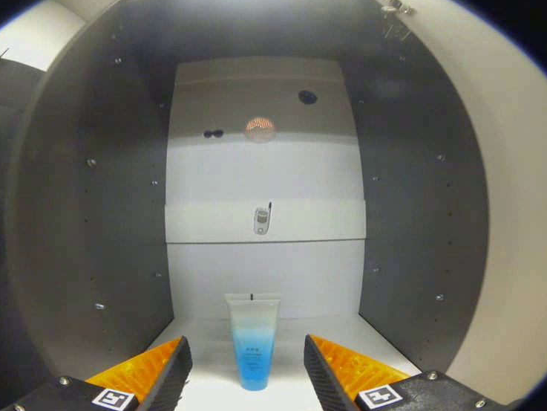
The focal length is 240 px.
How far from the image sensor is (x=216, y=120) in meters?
0.40

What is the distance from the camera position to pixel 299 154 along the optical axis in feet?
1.30

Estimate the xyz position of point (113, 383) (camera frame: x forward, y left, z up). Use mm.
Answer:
(59, 69, -87)

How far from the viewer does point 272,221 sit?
0.37 meters

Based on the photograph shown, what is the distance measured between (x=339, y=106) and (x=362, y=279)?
0.36 meters

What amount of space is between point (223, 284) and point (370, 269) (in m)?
0.24

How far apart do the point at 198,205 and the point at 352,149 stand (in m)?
0.28

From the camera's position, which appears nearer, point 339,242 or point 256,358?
point 256,358

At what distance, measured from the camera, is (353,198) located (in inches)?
15.28

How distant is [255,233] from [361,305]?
23.0cm

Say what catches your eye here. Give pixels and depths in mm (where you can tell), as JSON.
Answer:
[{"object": "cabinet floor", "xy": [290, 406]}, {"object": "open door", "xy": [519, 205]}, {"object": "tube", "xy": [252, 341], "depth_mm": 189}]

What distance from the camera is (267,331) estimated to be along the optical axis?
0.624ft

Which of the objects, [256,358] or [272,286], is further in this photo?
[272,286]

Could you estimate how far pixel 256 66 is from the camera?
42.5 centimetres

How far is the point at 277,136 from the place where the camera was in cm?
40.0

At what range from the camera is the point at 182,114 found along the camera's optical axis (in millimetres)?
396

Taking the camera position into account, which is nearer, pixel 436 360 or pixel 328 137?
pixel 436 360

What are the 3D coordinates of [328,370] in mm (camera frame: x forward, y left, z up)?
(87, -29, -87)
